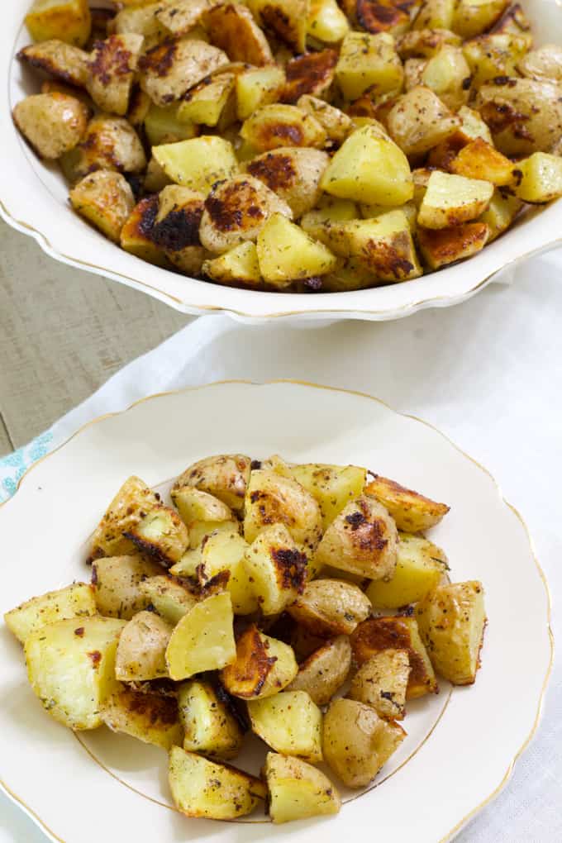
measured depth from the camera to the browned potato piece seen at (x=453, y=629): 0.51 metres
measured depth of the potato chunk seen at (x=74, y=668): 0.50 metres
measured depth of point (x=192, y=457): 0.58 metres
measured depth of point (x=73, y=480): 0.57 metres
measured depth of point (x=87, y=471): 0.57 metres
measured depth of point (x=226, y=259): 0.59 metres
